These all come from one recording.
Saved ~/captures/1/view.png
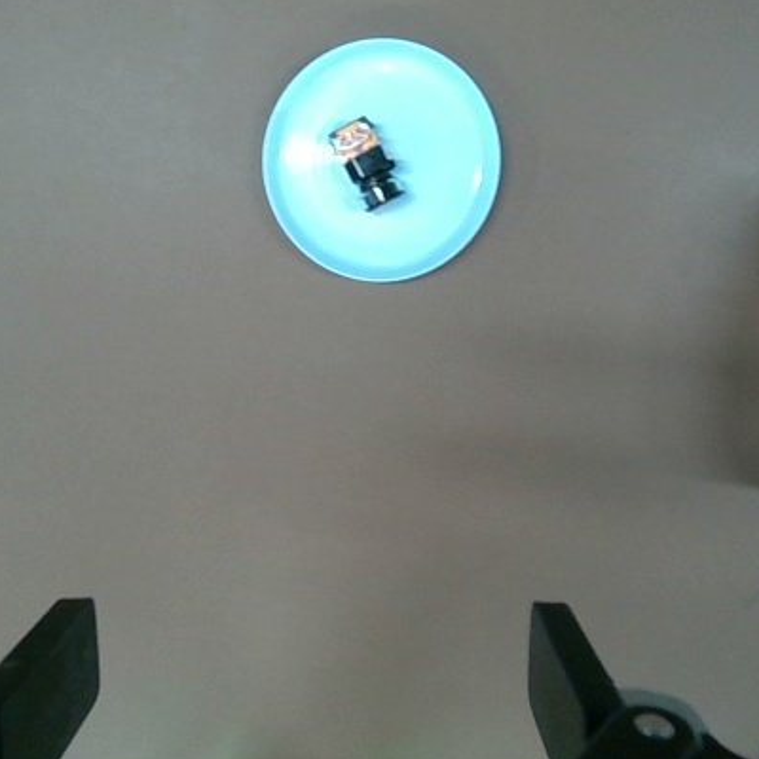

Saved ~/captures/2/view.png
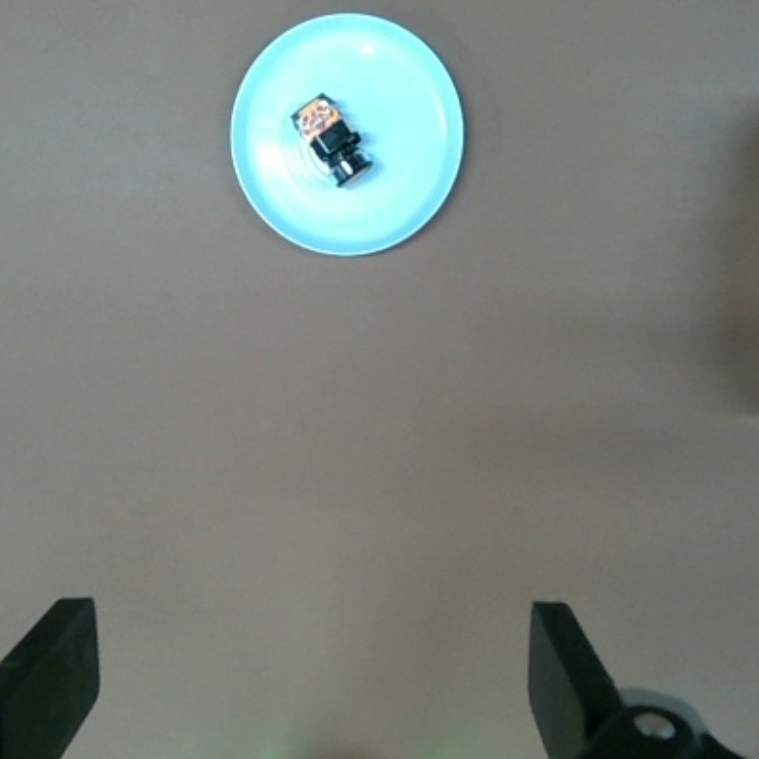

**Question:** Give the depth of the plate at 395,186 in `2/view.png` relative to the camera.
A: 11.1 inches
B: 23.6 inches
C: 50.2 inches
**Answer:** B: 23.6 inches

